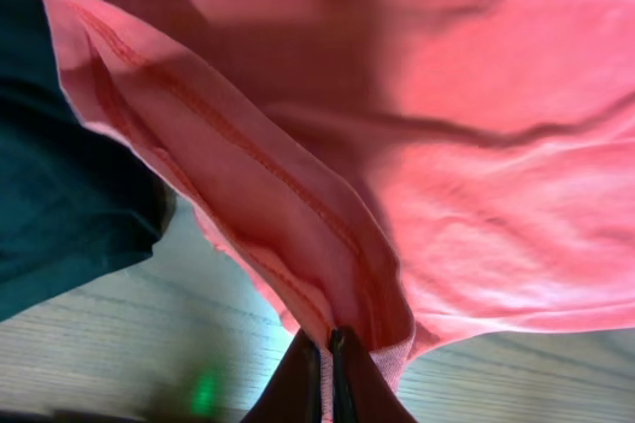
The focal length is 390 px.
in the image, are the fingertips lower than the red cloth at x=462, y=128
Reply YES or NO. YES
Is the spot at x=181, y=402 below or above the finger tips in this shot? below
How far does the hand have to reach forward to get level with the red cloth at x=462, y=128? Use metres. approx. 0.096 metres
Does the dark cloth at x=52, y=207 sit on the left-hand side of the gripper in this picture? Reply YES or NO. YES
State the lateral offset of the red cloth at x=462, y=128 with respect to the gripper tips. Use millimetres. right by 59 millimetres
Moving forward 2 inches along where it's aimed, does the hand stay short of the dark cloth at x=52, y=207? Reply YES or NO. YES
